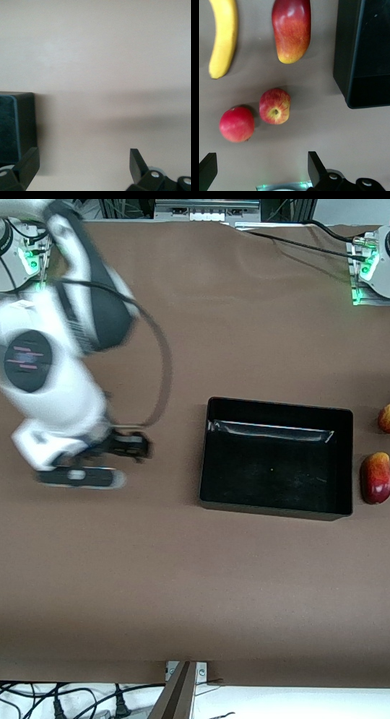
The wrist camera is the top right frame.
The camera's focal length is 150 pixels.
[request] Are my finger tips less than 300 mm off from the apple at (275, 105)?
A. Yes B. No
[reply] A
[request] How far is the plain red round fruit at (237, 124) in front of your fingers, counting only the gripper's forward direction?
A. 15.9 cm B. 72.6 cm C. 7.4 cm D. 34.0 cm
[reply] A
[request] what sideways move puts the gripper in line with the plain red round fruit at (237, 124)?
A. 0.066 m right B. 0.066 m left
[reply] B
